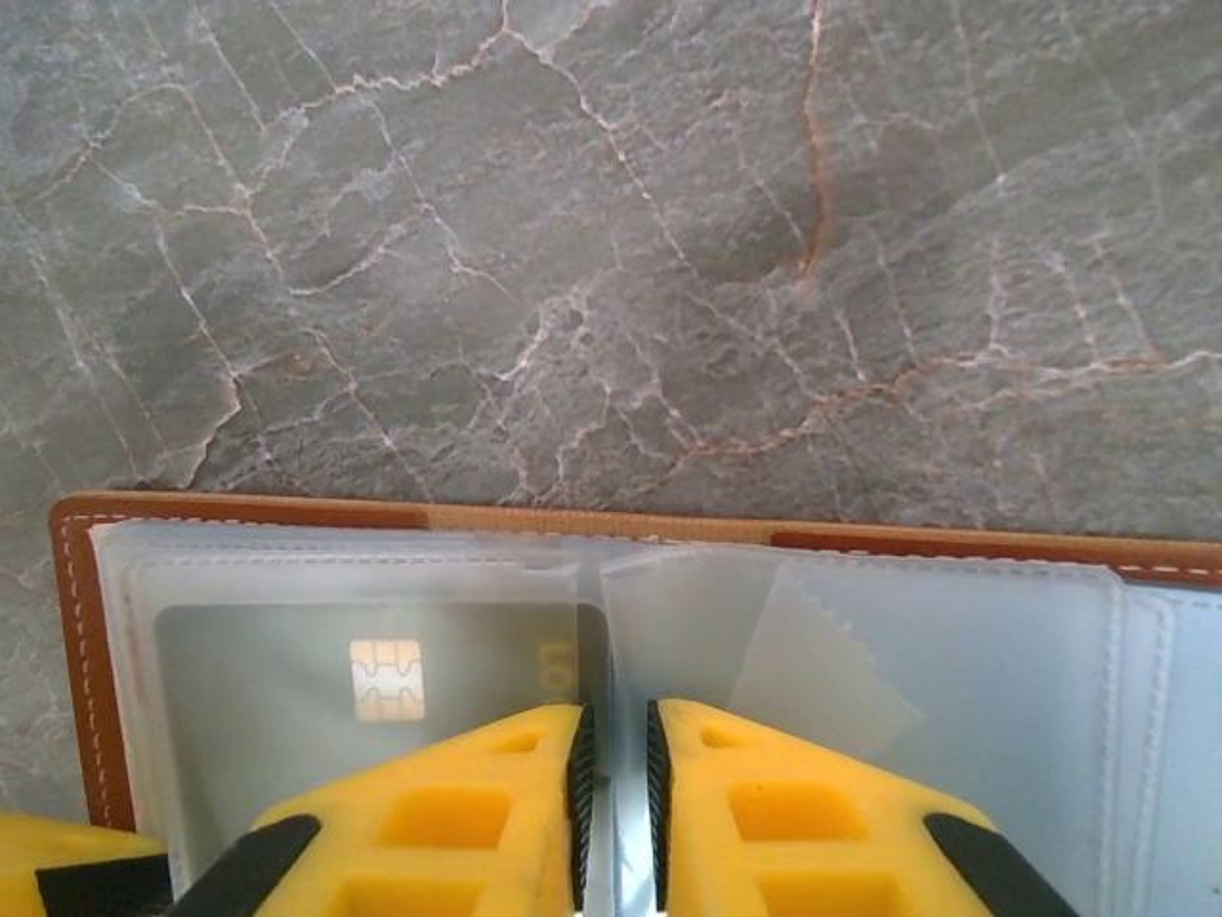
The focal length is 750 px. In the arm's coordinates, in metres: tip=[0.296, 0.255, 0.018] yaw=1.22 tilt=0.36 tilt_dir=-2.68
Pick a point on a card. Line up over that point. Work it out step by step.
Card: pixel (382, 679)
Where the gripper would land: (621, 733)
Offset right in the picture: about -0.030 m
Offset up in the picture: about 0.006 m
Picture right, in the arm's axes = (cos(yaw), sin(yaw)) = (cos(1.22), sin(1.22)) = (0.344, 0.939)
Picture up, in the arm's axes = (-sin(yaw), cos(yaw)) = (-0.939, 0.344)
Move = offset right * picture right + offset up * picture up = -0.030 * (0.344, 0.939) + 0.006 * (-0.939, 0.344) = (-0.016, -0.026) m
Goal = tip + move = (0.296, 0.255) + (-0.016, -0.026) = (0.280, 0.229) m
Distance to move = sqrt((-0.016)^2 + (-0.026)^2) = 0.031 m
Already lined up (within 0.02 m)? 0.031 >= 0.02, so no
